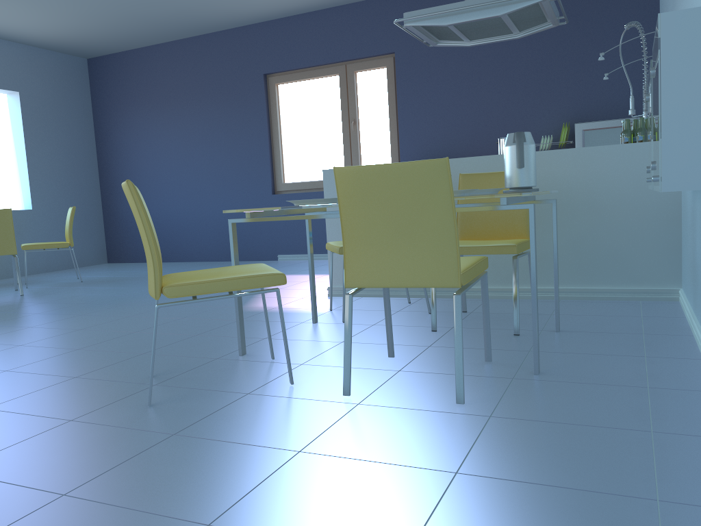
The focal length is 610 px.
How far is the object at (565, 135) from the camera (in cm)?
510.3
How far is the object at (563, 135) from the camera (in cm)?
511.0
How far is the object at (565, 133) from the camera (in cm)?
509.5
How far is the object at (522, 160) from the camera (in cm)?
230.0
